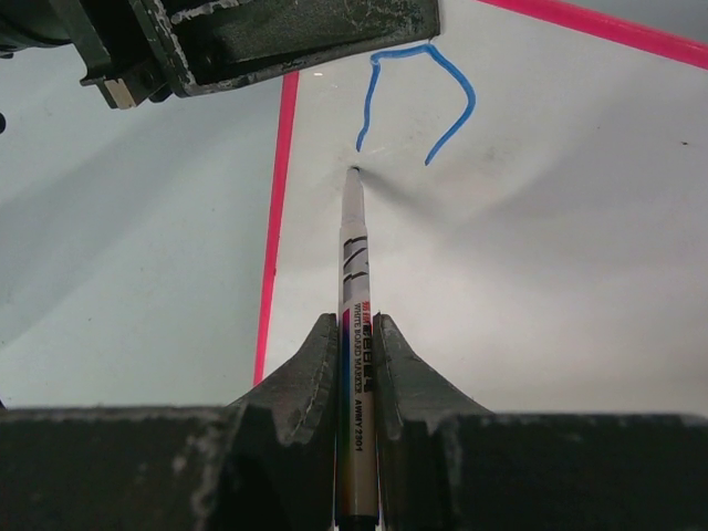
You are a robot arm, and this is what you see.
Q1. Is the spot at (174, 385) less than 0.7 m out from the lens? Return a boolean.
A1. true

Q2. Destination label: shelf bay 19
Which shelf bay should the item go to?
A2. It should go to shelf bay 19.

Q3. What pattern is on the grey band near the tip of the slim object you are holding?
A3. Stripes

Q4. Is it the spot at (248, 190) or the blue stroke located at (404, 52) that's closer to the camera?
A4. the blue stroke located at (404, 52)

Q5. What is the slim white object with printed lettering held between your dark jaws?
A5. Marker

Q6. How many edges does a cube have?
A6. Twelve edges

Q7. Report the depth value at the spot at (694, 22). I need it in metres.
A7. 0.393 m

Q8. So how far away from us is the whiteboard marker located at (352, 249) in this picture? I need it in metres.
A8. 0.157 m

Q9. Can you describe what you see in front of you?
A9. My dark gripper jaws are holding a white whiteboard marker over a pale surface. A curved blue line is drawn near its tip, and red lines run along the left and top of the area. Another dark piece of hardware reaches in from the upper left.

